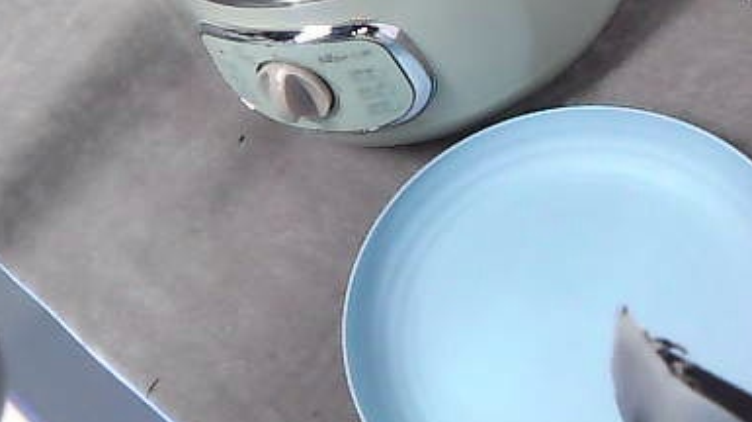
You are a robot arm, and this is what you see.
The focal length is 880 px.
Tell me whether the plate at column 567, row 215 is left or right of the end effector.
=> right
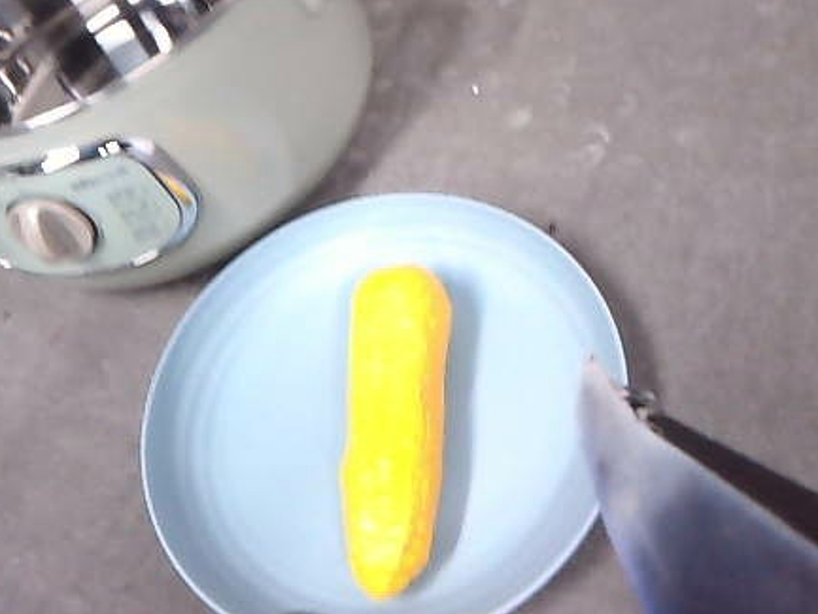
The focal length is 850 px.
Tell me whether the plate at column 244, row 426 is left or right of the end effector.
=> left
